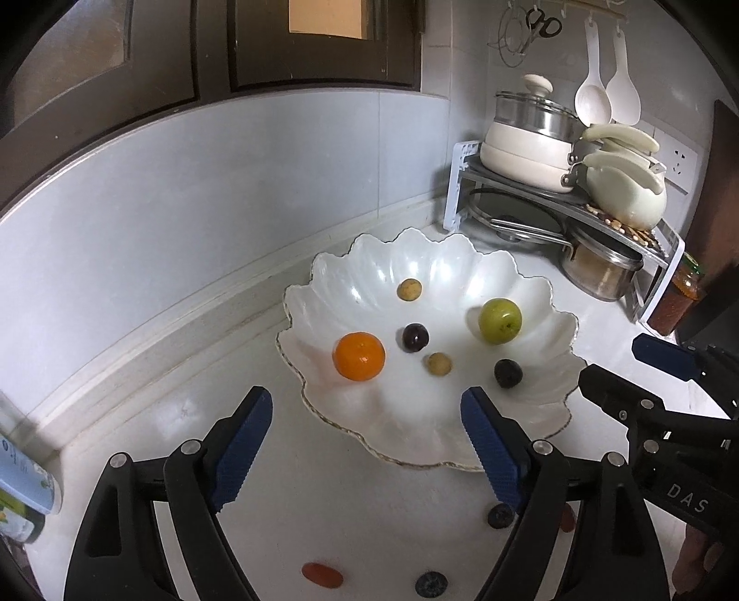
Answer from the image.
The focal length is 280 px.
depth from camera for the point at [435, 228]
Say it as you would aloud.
five hundred two millimetres
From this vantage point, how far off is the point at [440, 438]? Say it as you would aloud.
two hundred eleven millimetres
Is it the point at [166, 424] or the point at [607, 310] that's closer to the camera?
the point at [166, 424]
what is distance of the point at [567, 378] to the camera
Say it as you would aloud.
one hundred ninety-five millimetres
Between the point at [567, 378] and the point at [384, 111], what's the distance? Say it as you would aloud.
three hundred eighty-five millimetres
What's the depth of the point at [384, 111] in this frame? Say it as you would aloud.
three hundred nineteen millimetres
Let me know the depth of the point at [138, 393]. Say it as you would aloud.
two hundred thirty-seven millimetres
